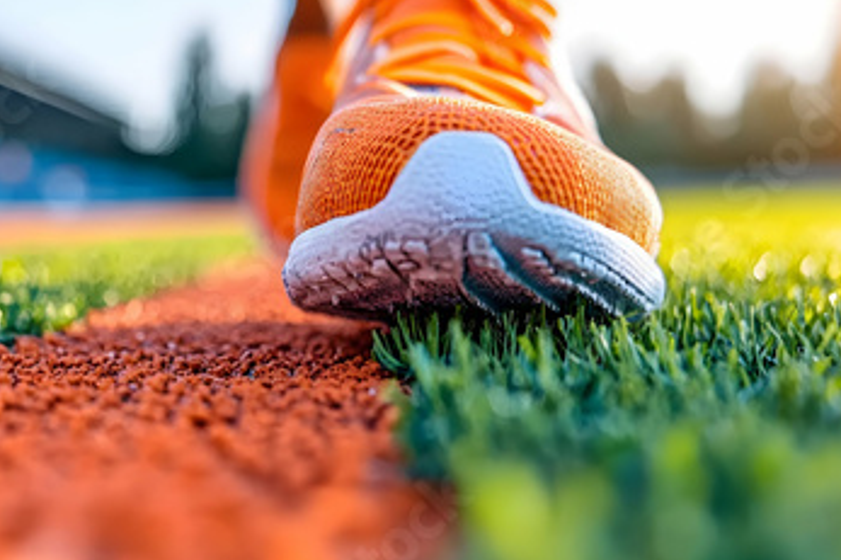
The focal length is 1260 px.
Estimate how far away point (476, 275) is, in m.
0.36
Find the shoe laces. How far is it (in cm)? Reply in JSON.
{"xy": [461, 27], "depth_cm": 44.3}
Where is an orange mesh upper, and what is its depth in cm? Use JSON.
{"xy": [529, 139], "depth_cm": 36.9}
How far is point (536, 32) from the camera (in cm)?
45.4
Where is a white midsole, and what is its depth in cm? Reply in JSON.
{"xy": [468, 243], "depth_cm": 34.7}
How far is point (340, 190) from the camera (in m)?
0.38
